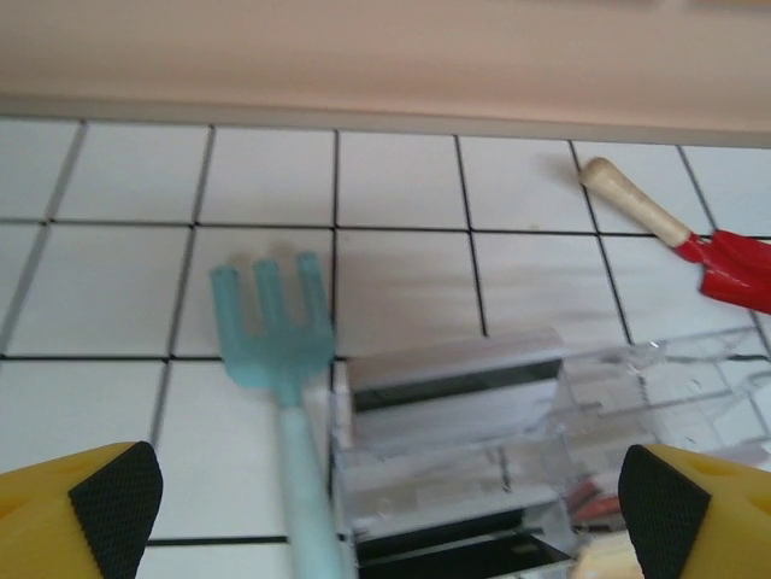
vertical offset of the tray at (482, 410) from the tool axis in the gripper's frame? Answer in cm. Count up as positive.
-5.5
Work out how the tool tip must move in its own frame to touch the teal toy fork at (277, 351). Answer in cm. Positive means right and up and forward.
[-6.3, -7.9, 15.9]
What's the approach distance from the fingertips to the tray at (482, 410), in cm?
8.2
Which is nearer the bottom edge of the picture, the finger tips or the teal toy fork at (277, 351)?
the finger tips
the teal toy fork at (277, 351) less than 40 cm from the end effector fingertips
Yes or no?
yes
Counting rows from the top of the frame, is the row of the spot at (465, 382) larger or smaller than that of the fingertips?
smaller
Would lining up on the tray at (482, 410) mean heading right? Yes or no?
yes
